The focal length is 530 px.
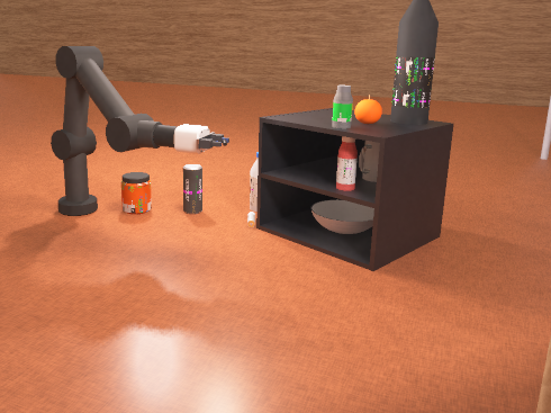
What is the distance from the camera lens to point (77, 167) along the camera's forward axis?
4.614 feet

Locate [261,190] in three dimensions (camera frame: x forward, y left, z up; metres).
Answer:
(1.353, 0.036, 0.041)

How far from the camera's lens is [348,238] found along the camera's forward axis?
1.320m

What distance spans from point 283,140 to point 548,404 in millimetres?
1133

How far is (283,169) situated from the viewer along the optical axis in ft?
4.539

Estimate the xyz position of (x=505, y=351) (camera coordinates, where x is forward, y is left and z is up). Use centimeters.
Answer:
(89.3, -37.2, -23.4)

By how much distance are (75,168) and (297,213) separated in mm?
618

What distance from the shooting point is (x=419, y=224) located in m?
1.282

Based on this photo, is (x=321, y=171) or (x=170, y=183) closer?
(x=321, y=171)

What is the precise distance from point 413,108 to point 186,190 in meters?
0.635

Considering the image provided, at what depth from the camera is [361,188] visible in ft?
4.047

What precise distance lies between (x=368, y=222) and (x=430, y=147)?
0.226m

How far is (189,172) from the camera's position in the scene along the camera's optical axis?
143.7 centimetres

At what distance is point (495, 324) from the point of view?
0.974m

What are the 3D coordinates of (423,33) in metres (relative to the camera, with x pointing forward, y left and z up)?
(1.195, -0.333, 0.391)

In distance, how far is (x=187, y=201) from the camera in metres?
1.466

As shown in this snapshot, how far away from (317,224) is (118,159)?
40.41 inches

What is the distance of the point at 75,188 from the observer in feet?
4.666

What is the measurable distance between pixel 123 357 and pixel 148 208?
69.9 centimetres
